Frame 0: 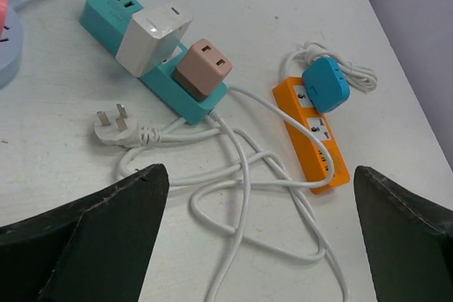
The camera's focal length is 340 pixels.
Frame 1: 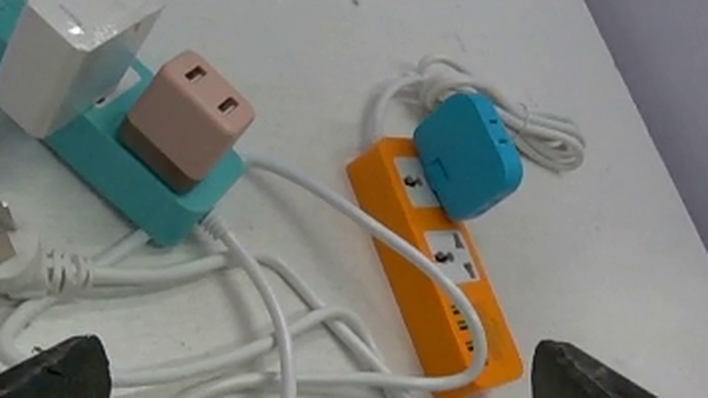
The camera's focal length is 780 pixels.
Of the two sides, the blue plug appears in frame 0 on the right.
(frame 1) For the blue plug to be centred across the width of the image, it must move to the left.
